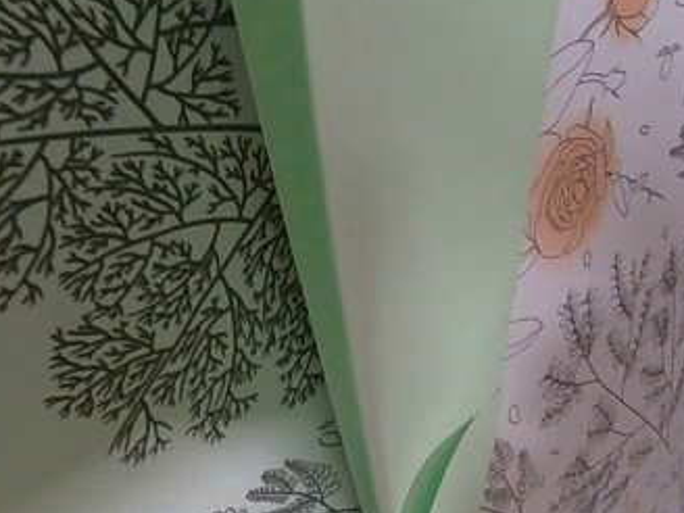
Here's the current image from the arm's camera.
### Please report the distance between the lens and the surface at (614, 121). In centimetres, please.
Approx. 16.3 cm

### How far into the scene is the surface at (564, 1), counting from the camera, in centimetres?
Approx. 13.8 cm

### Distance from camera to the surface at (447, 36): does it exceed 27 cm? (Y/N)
N

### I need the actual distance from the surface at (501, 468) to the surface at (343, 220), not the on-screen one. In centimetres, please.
Approx. 9.2 cm

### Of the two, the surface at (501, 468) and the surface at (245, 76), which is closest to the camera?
The surface at (245, 76)

